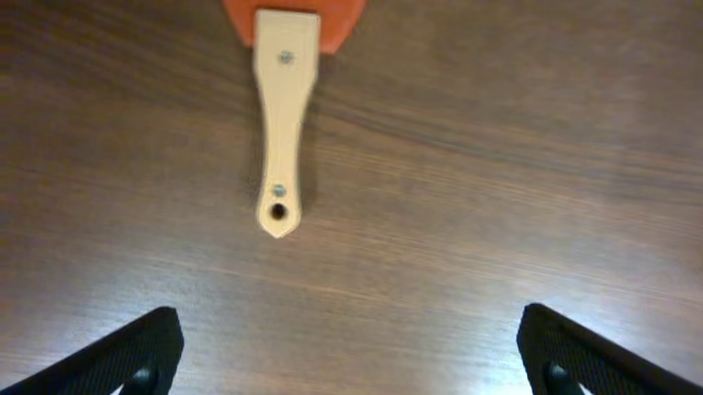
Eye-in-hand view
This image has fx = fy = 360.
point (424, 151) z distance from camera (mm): 228
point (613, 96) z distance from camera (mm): 227
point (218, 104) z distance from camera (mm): 218
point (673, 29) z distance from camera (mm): 222
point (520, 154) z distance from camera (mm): 230
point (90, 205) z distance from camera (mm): 225
